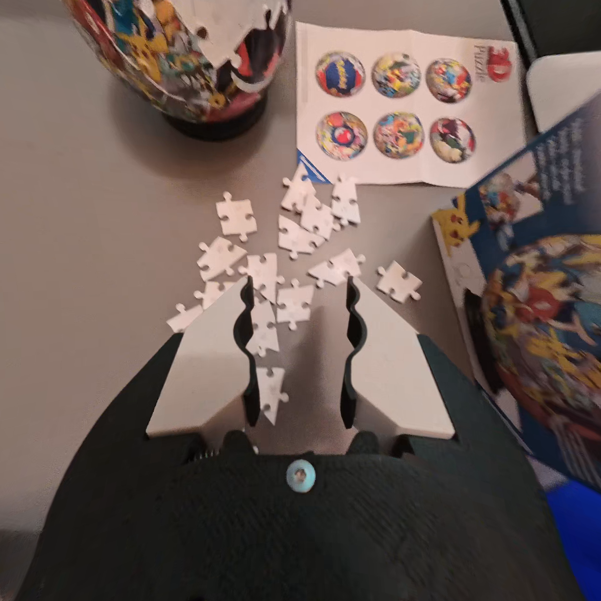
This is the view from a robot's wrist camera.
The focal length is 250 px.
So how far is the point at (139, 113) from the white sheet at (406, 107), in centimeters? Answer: 23.0 cm.
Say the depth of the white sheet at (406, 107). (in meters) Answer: 0.226 m.
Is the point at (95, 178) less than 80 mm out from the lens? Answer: No.
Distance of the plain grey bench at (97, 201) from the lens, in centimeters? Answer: 19.9 cm.
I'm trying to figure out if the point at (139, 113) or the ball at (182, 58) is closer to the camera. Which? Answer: The ball at (182, 58).
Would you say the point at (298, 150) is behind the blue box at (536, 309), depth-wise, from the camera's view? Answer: Yes.
